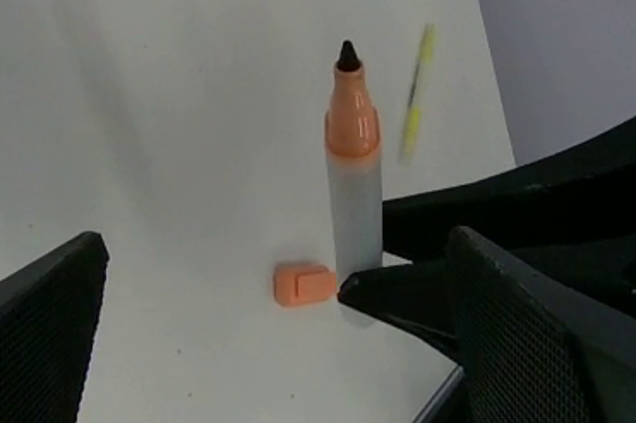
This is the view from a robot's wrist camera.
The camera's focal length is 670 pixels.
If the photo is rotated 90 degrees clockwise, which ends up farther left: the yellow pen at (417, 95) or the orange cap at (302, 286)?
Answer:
the orange cap
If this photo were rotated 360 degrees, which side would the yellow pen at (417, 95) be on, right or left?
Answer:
right
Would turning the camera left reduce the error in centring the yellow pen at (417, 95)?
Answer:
no
